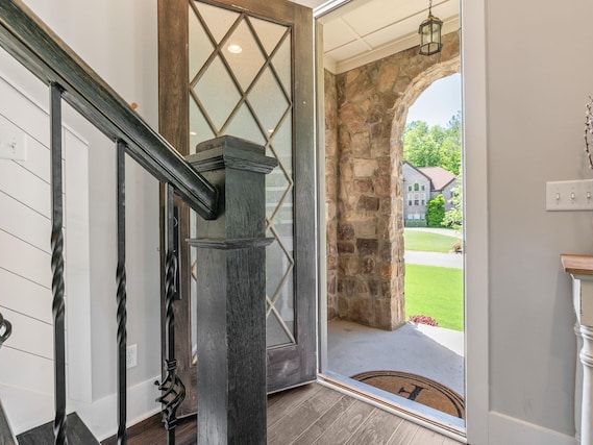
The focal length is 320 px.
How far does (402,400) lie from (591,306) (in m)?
1.23

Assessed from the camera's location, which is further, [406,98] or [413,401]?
[406,98]

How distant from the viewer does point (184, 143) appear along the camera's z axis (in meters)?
1.76

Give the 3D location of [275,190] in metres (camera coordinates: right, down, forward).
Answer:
(-0.13, -0.21, 2.07)

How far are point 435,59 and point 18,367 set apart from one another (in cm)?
356

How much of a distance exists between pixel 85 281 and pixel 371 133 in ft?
9.33

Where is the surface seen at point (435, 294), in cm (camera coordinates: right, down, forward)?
(158, 82, 363)

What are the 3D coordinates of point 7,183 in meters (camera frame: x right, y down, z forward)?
(-1.17, -0.16, 1.36)

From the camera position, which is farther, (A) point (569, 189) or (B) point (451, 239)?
(B) point (451, 239)

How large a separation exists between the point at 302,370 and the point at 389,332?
1.50m

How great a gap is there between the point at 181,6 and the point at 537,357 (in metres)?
2.40

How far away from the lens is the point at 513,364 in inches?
55.5

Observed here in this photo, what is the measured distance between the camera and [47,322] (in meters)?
1.46

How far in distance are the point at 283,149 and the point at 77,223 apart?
3.91 ft

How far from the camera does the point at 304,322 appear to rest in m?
2.11

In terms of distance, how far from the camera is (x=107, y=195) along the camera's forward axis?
168 cm

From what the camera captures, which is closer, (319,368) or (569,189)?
(569,189)

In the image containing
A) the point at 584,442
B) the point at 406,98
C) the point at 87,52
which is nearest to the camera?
the point at 584,442

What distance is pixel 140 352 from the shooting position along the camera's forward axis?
1.79m

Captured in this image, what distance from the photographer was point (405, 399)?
6.32ft

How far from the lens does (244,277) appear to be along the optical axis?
74cm

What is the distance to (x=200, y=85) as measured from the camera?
1836 mm

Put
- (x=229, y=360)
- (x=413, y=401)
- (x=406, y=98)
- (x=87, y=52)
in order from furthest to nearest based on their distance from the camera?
(x=406, y=98)
(x=413, y=401)
(x=87, y=52)
(x=229, y=360)
